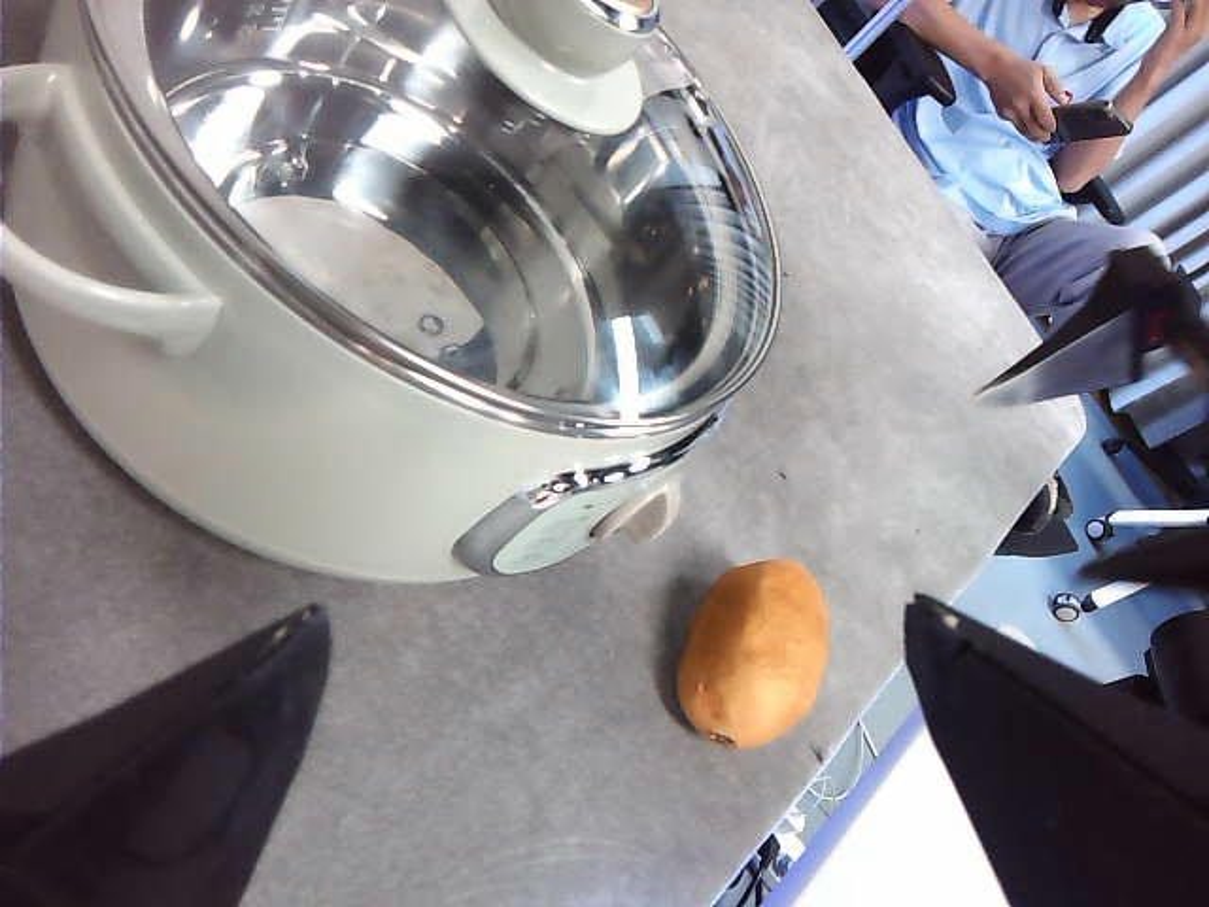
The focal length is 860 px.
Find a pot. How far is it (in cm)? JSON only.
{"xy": [325, 197], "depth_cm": 39.2}
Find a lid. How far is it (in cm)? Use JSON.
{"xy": [573, 282], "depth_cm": 39.3}
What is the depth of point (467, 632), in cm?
34.6
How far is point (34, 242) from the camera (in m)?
0.243
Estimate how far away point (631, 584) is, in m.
0.409
